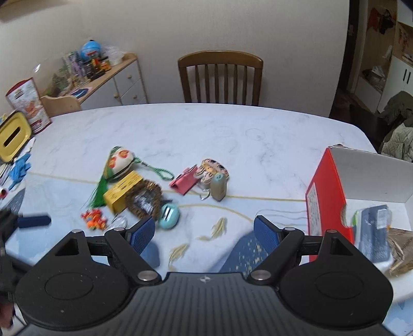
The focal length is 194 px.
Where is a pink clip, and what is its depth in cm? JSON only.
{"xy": [184, 179], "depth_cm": 31.5}
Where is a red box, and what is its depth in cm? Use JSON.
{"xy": [328, 204], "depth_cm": 20.3}
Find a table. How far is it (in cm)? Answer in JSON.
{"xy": [207, 129], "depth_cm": 43.9}
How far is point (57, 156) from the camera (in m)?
0.433
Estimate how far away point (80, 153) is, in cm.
42.8
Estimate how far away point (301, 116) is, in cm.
46.0
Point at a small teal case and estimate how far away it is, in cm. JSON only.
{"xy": [169, 216], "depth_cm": 27.7}
